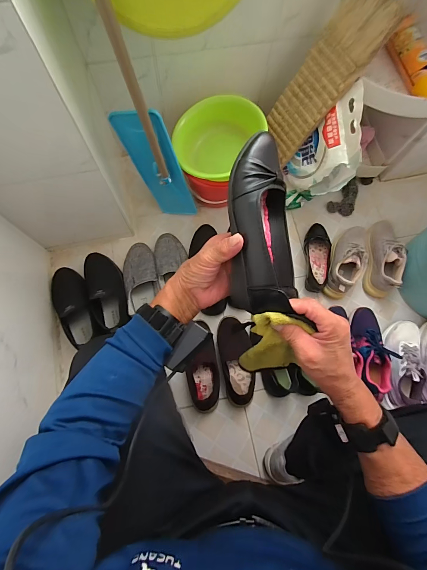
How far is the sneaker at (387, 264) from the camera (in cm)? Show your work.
Edge pixels: (387, 220), (379, 298)
Real size across the line of sight ≈ 24.1 cm
Apparent size = √((387 − 379)² + (298 − 220)²) = 78 px
Focal length ≈ 290 px
Distance = focal length × real size / apparent size = 290 × 24.1 / 78 = 89.6 cm
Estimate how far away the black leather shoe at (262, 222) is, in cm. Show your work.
Edge pixels: (257, 133), (262, 312)
Real size across the line of sight ≈ 23.3 cm
Apparent size = √((262 − 257)² + (312 − 133)²) = 179 px
Distance = focal length × real size / apparent size = 290 × 23.3 / 179 = 37.7 cm
